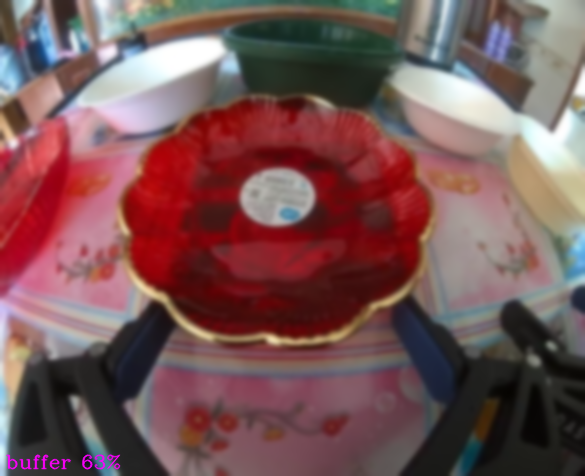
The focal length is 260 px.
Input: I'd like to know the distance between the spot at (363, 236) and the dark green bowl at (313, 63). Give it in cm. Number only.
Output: 11.9
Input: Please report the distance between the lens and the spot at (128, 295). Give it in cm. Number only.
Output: 11.1
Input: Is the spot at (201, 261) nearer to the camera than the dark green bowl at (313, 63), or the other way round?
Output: spot at (201, 261)
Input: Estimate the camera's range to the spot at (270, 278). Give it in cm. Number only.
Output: 12.0
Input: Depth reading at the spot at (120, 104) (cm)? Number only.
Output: 12.9
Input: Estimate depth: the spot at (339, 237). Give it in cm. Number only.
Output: 13.3
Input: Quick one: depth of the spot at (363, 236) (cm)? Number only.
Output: 13.2
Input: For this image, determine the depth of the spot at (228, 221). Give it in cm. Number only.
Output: 13.6
